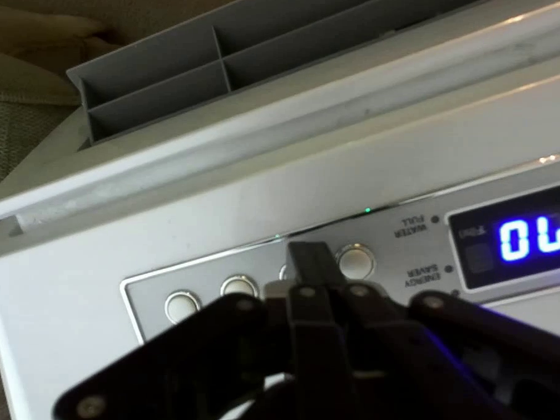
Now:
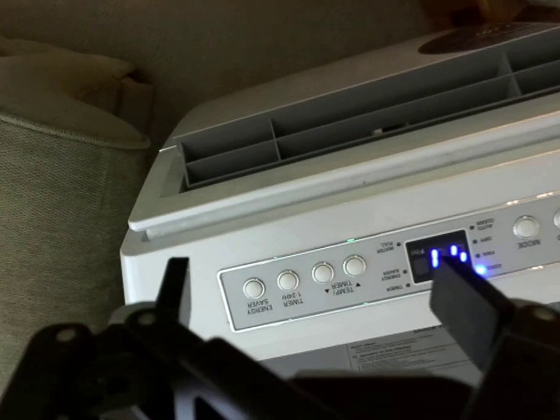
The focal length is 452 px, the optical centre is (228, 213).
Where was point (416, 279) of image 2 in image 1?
[471, 281]
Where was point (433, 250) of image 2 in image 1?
[503, 227]
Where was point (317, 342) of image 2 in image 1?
hidden
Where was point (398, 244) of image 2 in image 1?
[434, 220]
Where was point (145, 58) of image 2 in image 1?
[116, 15]
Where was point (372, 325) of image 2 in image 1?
hidden
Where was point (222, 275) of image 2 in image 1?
[129, 287]
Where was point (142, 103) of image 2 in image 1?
hidden
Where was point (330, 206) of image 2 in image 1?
[307, 157]
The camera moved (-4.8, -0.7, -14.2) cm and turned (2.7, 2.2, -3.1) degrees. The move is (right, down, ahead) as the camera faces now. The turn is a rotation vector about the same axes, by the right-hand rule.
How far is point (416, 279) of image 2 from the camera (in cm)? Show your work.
In image 1: (471, 281)
Lens distortion: small
Corrected for the turn = (471, 281) rotated by (-2.7, -2.2, 3.1) degrees = (447, 314)
Parallax in y = 314 - 279 = 35 px
Pixels from centre = 314 - 213 = 101 px
Depth = (focal length * move down - pixels from centre * move ahead) / parallax = (452 * (-0.7) - 101 * (-14.2)) / 35 = (-316.4 - (-1434.2)) / 35 = 1117.8 / 35 = 31.9 cm
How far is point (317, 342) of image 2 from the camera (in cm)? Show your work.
In image 1: hidden, so can't triangulate
Depth: about 34.2 cm
